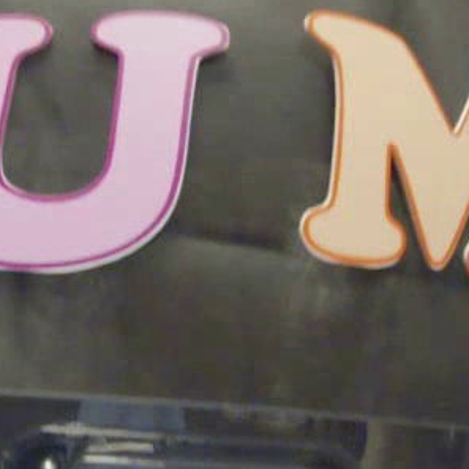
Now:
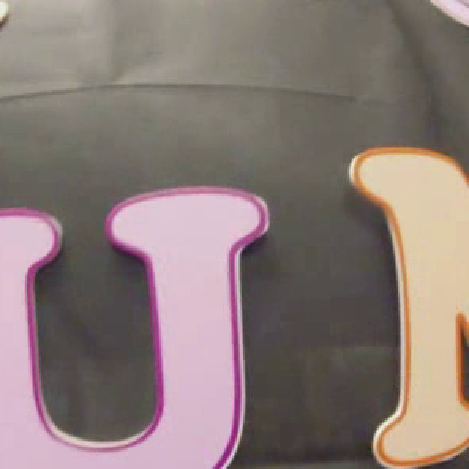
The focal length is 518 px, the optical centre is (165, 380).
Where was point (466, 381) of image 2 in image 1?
[394, 199]
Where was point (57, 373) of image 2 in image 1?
[21, 136]
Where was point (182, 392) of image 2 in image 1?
[128, 156]
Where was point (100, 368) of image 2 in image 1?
[60, 137]
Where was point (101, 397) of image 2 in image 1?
[54, 160]
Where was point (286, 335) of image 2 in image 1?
[230, 129]
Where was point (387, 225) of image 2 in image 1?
[332, 64]
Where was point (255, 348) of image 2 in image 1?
[200, 134]
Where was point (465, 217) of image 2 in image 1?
[405, 77]
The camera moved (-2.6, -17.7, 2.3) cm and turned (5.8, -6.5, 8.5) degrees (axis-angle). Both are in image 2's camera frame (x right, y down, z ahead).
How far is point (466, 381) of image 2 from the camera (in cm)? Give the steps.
Same point in image 1: (394, 199)
Lens distortion: too large to triangulate
Depth ≈ 38.6 cm
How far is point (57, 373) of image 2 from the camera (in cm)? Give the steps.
Same point in image 1: (21, 136)
Lens distortion: too large to triangulate
Depth ≈ 40.9 cm
